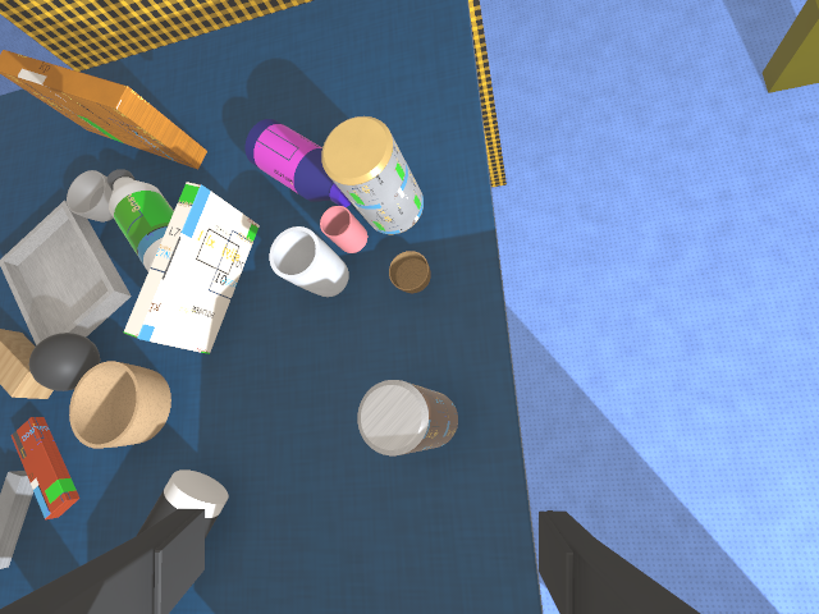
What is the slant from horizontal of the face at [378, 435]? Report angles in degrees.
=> 0
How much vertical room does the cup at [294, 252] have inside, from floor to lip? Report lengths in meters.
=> 0.075
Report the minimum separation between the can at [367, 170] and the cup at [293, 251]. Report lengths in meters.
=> 0.046
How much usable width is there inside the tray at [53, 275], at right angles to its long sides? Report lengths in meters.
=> 0.107
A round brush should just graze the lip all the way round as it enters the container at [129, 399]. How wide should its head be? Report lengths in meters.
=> 0.082
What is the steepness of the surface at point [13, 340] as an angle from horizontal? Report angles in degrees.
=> 90
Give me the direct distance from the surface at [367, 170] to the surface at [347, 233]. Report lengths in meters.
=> 0.095
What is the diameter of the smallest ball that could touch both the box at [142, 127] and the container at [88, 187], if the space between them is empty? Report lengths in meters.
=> 0.054
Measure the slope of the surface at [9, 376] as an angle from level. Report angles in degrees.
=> 0
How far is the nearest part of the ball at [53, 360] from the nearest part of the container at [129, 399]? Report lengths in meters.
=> 0.016
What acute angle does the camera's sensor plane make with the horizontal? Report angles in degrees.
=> 20
